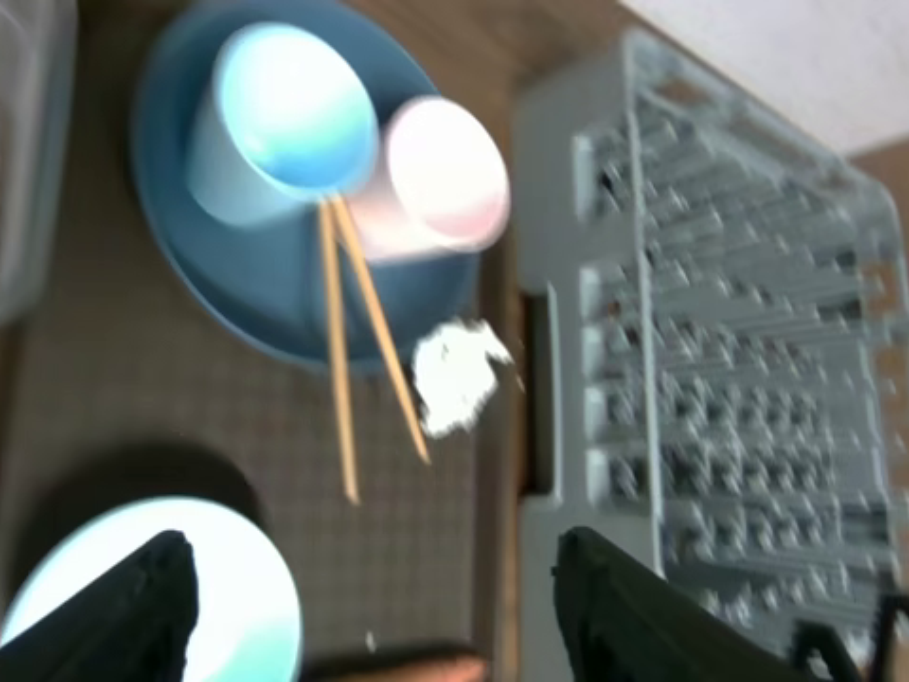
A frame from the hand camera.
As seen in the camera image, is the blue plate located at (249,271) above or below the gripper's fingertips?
Above
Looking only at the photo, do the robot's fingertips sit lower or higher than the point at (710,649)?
Higher
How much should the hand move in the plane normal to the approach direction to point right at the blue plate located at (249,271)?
6.6 centimeters to the left and 4.1 centimeters down
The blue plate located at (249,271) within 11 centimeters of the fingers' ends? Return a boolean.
False
